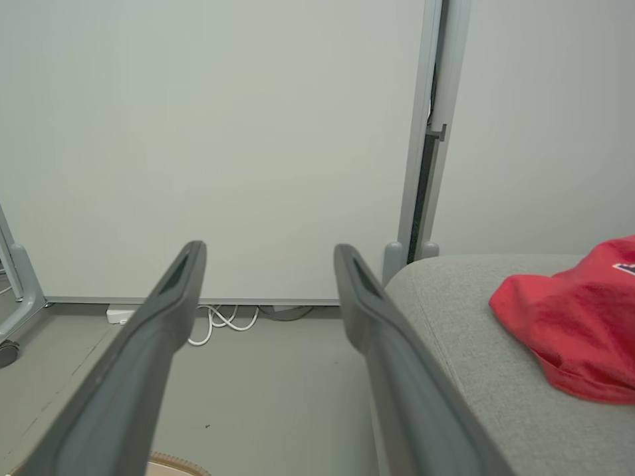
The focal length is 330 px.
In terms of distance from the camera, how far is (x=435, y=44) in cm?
61.7

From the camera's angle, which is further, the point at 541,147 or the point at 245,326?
the point at 245,326

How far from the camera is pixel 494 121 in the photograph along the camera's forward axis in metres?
0.681

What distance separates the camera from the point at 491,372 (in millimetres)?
308

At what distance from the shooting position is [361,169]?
2.331 ft

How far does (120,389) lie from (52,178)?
86.1 centimetres

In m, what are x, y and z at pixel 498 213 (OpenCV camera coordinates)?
(0.394, -0.055, 0.769)

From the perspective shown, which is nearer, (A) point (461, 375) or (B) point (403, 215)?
(A) point (461, 375)

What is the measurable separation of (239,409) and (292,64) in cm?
68.7

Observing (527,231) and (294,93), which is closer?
(294,93)

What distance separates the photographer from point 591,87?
65.7cm

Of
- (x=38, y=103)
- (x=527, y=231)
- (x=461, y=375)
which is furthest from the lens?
(x=527, y=231)

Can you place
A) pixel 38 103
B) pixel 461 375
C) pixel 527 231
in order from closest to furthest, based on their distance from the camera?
pixel 461 375
pixel 38 103
pixel 527 231

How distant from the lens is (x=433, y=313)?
1.319 ft

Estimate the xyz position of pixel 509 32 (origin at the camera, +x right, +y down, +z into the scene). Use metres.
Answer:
(0.341, -0.367, 0.611)

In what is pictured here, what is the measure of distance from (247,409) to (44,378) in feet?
1.602

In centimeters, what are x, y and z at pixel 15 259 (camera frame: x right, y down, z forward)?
(-79.2, 5.8, 74.4)

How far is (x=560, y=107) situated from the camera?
67.2cm

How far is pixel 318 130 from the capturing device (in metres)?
0.670

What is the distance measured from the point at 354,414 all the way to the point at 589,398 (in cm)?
46.9

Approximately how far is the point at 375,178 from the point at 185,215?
1.435 ft

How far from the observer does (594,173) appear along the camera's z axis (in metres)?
0.735

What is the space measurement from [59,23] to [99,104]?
15.9 cm
